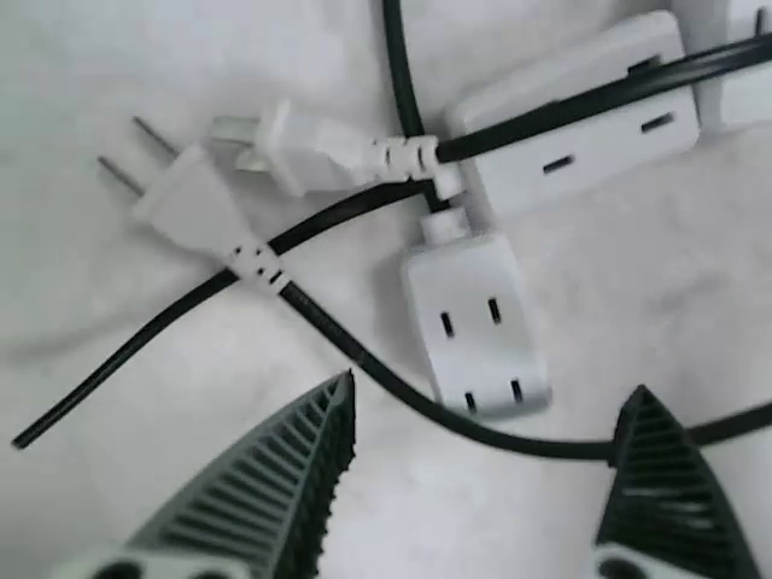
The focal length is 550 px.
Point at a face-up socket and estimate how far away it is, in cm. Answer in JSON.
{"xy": [477, 327], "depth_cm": 12.6}
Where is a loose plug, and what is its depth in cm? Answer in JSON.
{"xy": [182, 205], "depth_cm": 11.8}
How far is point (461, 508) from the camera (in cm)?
17.4
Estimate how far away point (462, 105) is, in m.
0.11
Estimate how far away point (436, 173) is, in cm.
11.5
